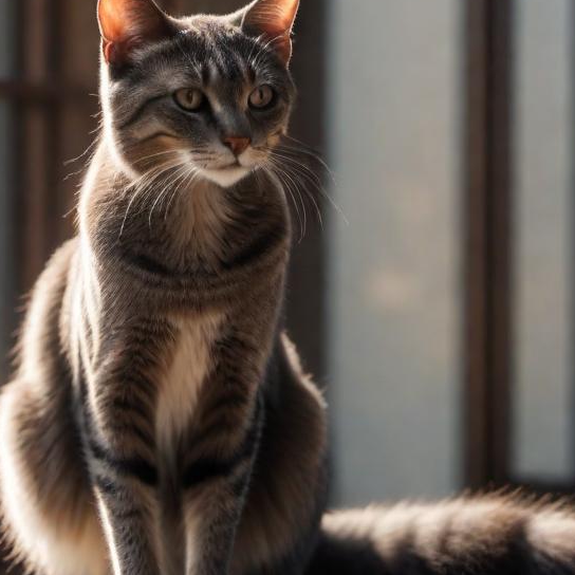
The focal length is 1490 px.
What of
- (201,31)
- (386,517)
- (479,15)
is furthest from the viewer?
(479,15)

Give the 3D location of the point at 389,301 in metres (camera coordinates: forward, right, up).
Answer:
(2.73, 0.19, -0.03)

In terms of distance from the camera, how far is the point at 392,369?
274 centimetres

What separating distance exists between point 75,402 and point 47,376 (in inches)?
4.3

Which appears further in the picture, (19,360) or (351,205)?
(351,205)

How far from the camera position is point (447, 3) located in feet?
8.69

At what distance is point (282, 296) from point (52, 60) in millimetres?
804

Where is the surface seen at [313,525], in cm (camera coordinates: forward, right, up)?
(204, 3, -32)

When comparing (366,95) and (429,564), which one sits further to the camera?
(366,95)

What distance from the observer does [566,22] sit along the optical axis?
2600 mm

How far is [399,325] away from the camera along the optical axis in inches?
107

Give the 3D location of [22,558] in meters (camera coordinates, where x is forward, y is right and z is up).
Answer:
(2.09, -0.37, -0.38)

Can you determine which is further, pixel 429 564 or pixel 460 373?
pixel 460 373

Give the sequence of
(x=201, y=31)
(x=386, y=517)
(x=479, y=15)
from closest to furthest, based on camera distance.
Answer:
1. (x=201, y=31)
2. (x=386, y=517)
3. (x=479, y=15)

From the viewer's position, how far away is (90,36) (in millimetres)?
2453

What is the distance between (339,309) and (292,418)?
0.76 metres

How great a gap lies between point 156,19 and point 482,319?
108 cm

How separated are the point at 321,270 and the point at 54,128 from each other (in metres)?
0.58

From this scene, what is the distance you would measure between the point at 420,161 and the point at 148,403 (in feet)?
3.38

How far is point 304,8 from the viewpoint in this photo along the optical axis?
2.74 metres

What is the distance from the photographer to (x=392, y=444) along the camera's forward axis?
2.74 m

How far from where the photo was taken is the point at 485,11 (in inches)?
103

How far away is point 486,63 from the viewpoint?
8.63ft
